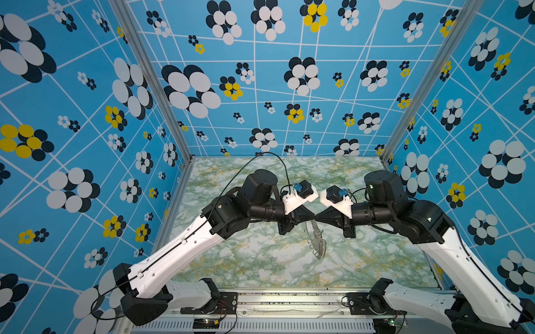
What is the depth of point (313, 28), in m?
0.773
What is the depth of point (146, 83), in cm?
87.0
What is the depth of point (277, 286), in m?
0.789
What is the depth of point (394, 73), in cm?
88.8
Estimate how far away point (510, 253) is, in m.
0.602
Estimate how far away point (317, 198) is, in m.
0.486
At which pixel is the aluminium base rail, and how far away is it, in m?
(305, 312), 0.734 m
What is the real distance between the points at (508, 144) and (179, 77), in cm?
119.2
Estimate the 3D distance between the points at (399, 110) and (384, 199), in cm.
77.5
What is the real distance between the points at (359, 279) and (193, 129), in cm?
106.5
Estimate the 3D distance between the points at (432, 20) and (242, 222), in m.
0.972
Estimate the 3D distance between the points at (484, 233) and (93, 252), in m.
1.246
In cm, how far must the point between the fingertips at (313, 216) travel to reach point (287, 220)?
10.8
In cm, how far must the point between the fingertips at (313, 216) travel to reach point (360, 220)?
12.2
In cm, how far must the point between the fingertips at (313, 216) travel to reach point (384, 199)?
18.7
